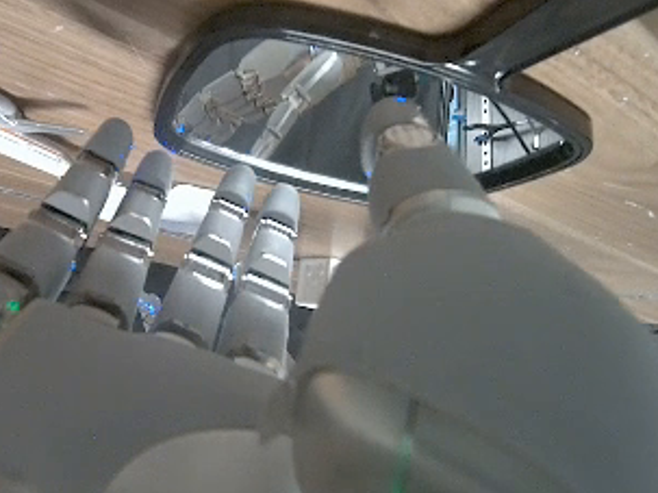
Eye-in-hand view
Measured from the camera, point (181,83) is 8 in away.
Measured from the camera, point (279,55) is 7 in away.
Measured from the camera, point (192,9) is 6 in away.
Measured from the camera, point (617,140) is 10 in away.
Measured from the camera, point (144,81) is 8 in away.
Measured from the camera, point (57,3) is 6 in away.
